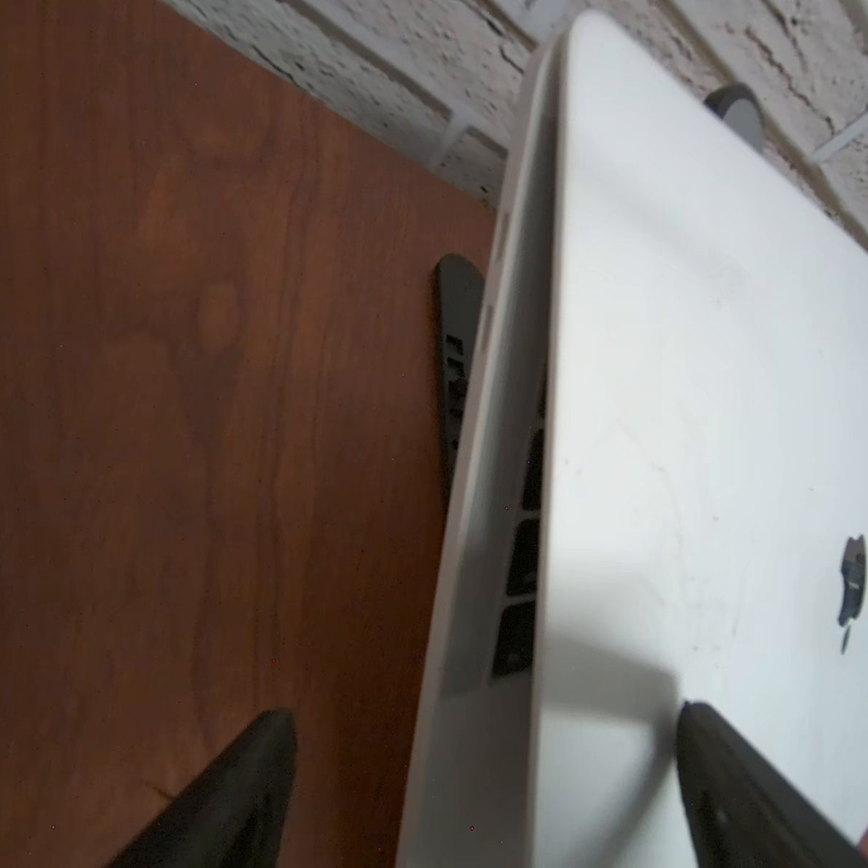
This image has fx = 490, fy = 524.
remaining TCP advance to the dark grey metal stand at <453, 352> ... 155 millimetres
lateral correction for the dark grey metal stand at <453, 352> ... left
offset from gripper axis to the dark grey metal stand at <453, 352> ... left: 17 millimetres and up: 23 millimetres
